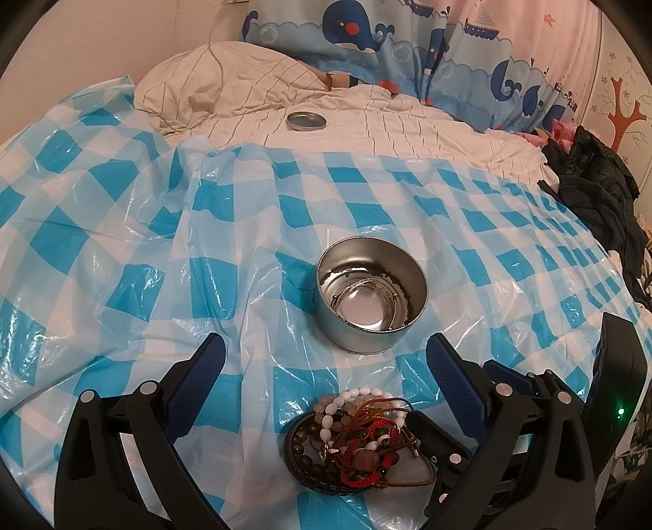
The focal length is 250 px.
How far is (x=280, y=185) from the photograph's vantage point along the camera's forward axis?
0.314 m

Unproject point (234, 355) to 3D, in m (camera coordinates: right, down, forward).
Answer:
(-0.071, 0.070, 0.180)

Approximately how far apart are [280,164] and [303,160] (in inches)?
1.86

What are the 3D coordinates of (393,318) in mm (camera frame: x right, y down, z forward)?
(63, 47, 217)

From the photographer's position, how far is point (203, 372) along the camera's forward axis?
0.287ft

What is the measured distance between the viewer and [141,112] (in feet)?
0.951

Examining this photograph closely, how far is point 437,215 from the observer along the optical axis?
0.302 metres

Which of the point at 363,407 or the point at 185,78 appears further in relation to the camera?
the point at 185,78

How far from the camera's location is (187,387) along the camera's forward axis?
0.073 metres

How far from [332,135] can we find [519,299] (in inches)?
18.73

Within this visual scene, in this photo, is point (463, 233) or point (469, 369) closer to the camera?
point (469, 369)

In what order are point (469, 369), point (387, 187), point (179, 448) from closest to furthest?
point (469, 369) → point (179, 448) → point (387, 187)

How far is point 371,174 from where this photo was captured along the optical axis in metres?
0.392

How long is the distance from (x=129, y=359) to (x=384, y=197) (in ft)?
1.207

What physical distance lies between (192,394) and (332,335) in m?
0.135

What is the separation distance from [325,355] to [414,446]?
105 mm

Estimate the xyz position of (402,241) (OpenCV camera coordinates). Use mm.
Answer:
(92, -28, 283)

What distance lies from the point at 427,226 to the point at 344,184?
0.449 ft

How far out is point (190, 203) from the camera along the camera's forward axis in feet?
0.725

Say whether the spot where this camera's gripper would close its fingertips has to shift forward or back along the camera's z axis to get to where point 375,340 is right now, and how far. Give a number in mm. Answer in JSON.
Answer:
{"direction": "forward", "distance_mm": 51}

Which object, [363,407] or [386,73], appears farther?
[386,73]

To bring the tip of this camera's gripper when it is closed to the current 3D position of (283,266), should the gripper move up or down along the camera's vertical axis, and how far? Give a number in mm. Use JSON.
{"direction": "up", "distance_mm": 34}

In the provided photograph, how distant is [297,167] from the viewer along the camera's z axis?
35.4cm

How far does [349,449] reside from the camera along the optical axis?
12.9cm

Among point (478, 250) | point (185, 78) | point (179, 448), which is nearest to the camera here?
point (179, 448)

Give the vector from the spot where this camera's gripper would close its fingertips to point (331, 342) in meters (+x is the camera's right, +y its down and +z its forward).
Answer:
(0.007, 0.030, 0.075)

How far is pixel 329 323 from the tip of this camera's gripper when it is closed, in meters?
0.060
